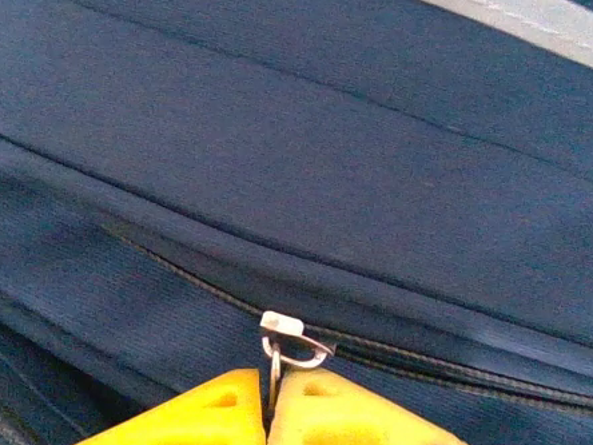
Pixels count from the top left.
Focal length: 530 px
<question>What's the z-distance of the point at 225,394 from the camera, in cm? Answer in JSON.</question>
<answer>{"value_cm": 8.1}</answer>
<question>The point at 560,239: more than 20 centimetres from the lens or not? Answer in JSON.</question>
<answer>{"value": false}</answer>
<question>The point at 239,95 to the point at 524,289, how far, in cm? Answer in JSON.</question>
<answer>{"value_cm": 7.3}</answer>
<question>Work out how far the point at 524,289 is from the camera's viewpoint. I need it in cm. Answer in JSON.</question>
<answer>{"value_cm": 11.4}</answer>
